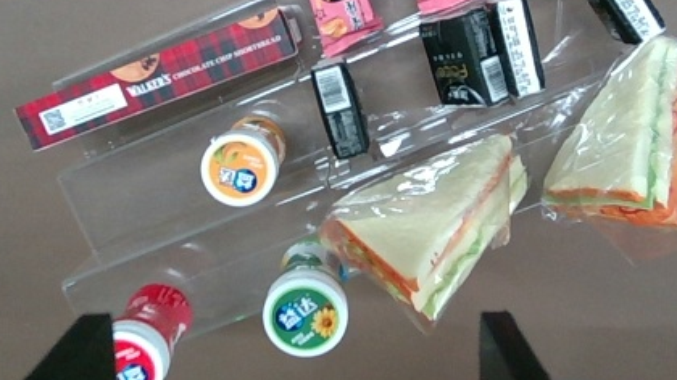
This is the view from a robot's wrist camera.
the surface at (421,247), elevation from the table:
0.248 metres
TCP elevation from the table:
0.460 metres
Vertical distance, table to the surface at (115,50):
0.000 metres
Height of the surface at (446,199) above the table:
0.213 metres
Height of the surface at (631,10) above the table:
0.142 metres
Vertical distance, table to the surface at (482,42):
0.139 metres
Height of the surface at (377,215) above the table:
0.207 metres
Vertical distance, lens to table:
0.606 metres
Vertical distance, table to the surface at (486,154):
0.177 metres
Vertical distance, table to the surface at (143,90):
0.109 metres
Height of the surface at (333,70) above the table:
0.145 metres
